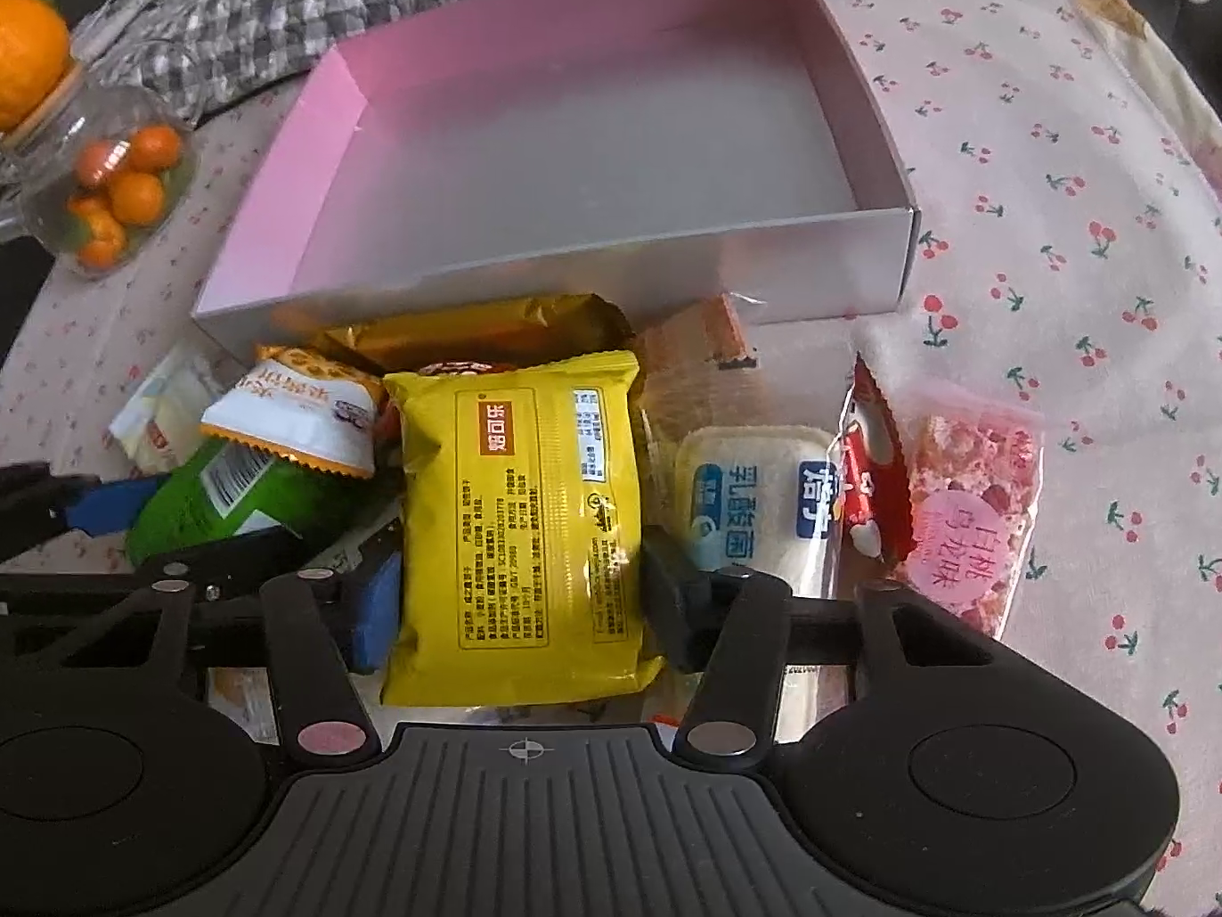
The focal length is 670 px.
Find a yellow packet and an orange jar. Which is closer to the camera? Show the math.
Yellow packet: at (537, 526), depth ≈ 13.7 cm
Orange jar: at (101, 187), depth ≈ 36.6 cm
Depths: 13.7 < 36.6
Closer to the camera: yellow packet
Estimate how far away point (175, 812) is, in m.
0.042
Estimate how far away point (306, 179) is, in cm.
30.7
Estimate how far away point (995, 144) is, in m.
0.207
